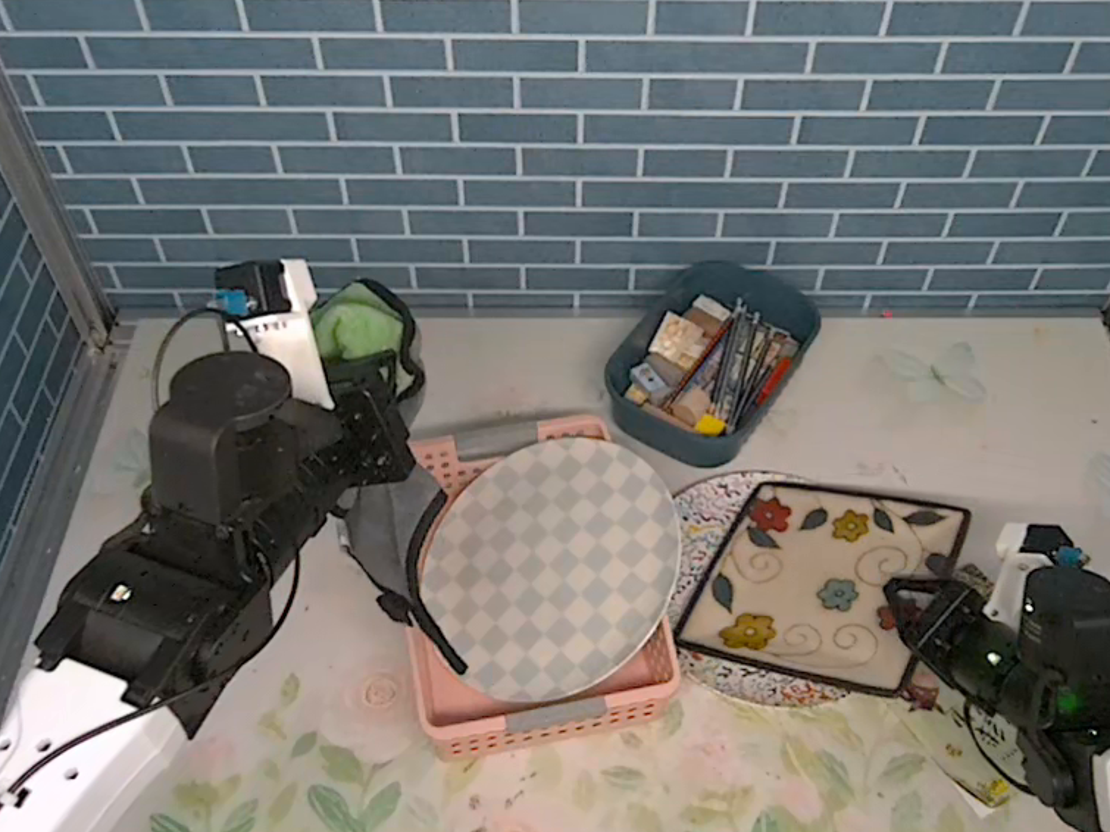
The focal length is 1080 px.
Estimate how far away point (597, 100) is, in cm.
106.0
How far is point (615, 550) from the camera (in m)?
0.95
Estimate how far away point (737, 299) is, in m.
1.21
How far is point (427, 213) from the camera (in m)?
1.16
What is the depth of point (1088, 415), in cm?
116.5
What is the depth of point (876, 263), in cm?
122.2
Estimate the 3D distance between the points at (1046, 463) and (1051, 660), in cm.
42.7
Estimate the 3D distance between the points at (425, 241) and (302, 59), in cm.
23.7
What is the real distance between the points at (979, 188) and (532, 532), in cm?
60.0
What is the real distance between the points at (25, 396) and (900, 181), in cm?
94.3
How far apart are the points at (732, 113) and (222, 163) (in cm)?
52.0
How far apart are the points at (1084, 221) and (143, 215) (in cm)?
101.6
